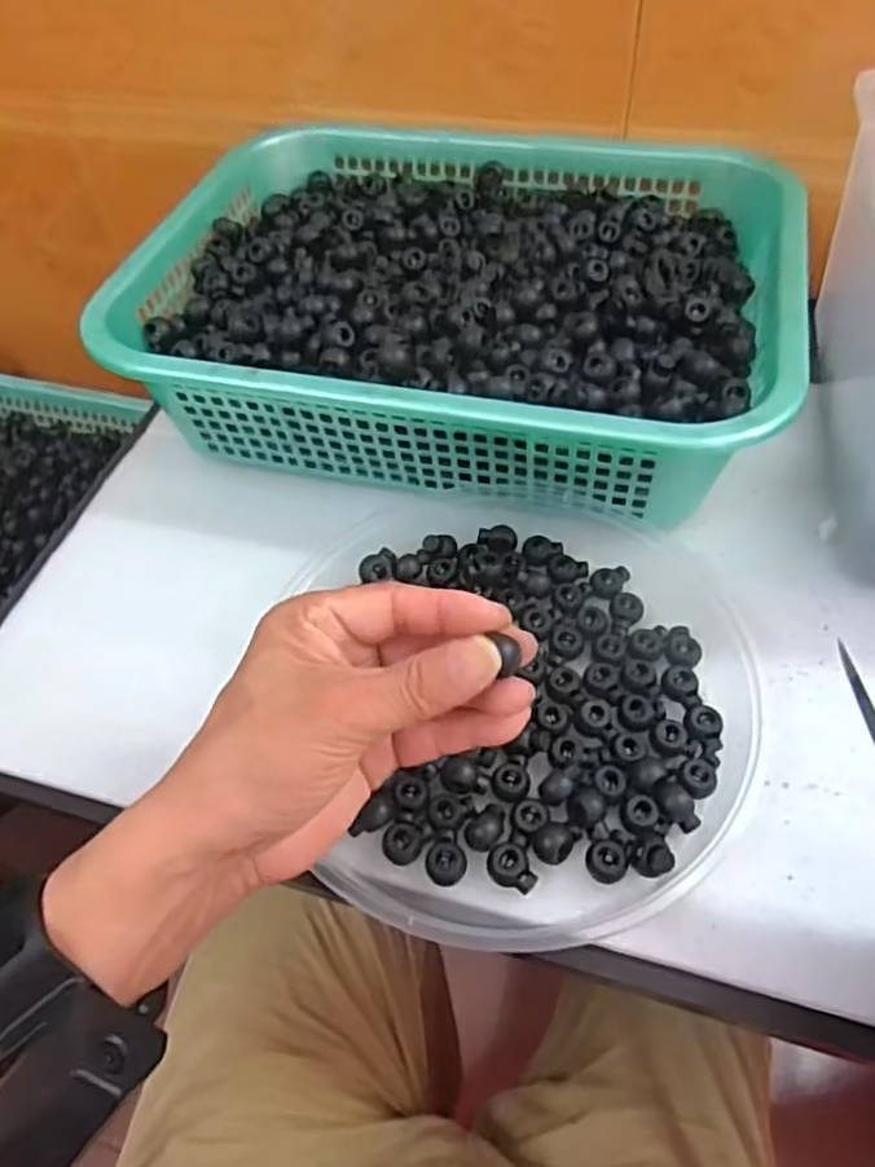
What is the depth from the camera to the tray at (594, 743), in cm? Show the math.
Edges: (289, 592), (723, 592)
True size parallel to the image plane ≈ 21.5 cm
Apparent size = 723 - 289 = 434 px
Focal length ≈ 800 px
Depth = focal length * true size / apparent size = 800 * 21.5 / 434 = 39.6 cm
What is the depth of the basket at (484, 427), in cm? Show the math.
Edges: (81, 313), (810, 359)
True size parallel to the image plane ≈ 46.0 cm
Apparent size = sqrt((810 - 81)^2 + (359 - 313)^2) = 730 px
Depth = focal length * true size / apparent size = 800 * 46.0 / 730 = 50.4 cm
